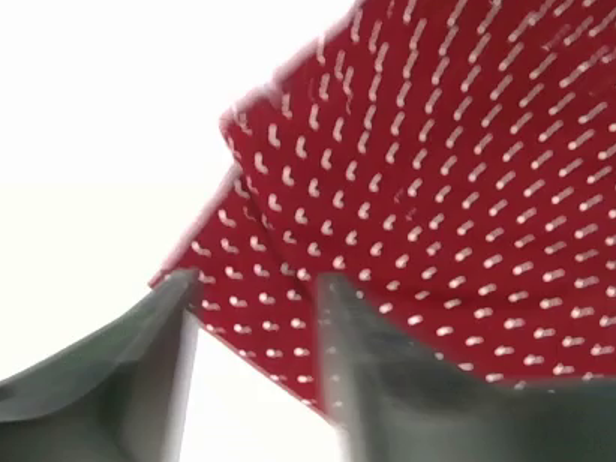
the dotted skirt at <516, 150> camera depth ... 11 inches
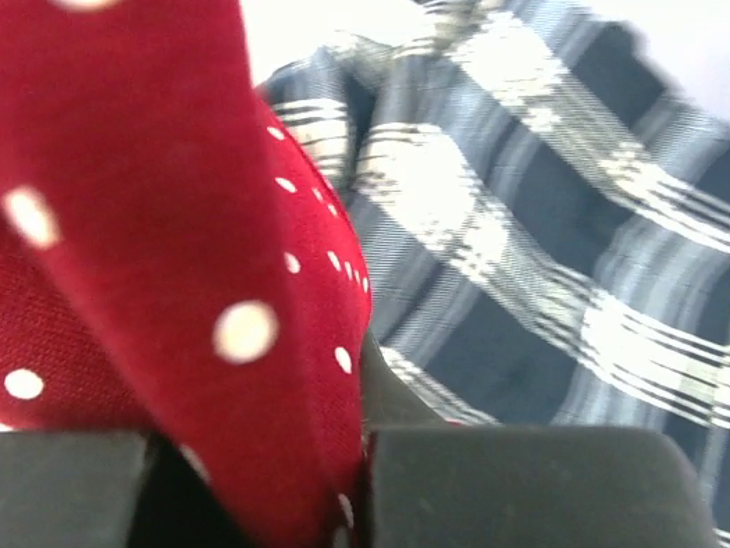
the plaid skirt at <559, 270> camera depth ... 10 inches
